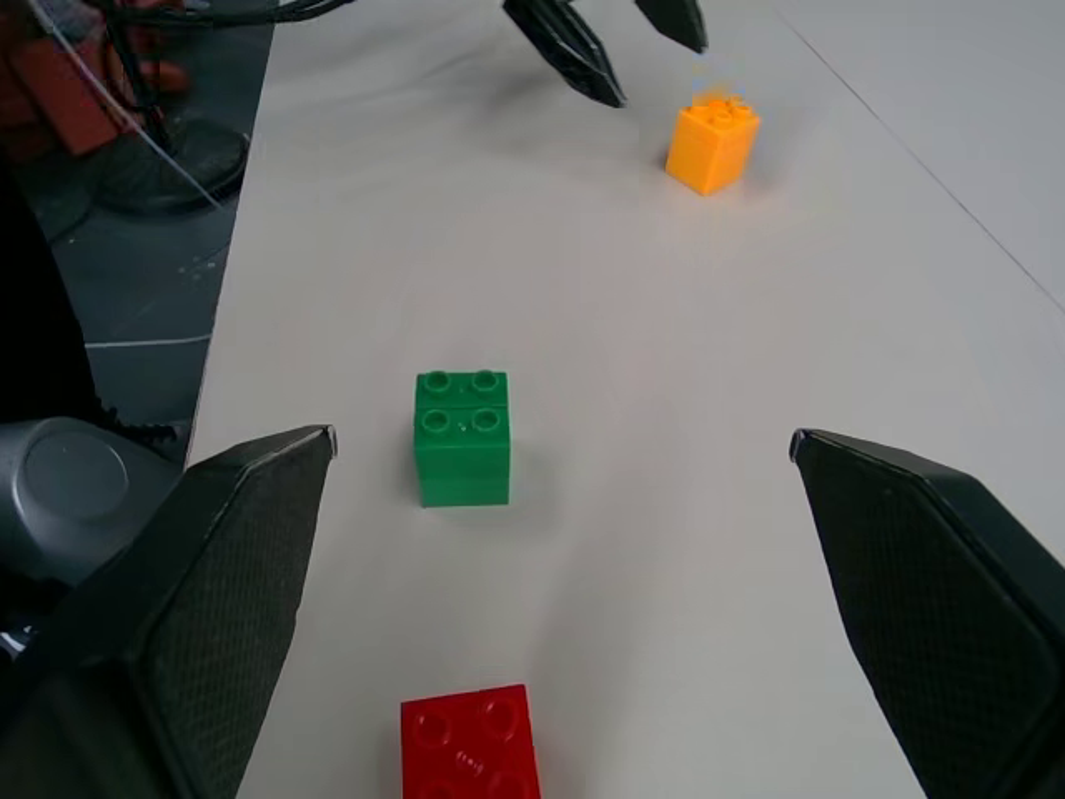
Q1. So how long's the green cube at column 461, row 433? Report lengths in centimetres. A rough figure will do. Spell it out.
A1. Four centimetres

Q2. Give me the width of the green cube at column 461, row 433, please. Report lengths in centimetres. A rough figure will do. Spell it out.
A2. Three centimetres

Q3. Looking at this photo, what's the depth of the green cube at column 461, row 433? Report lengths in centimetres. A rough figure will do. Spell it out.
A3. Twenty centimetres

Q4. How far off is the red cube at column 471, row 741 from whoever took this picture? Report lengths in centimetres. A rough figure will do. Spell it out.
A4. Fifteen centimetres

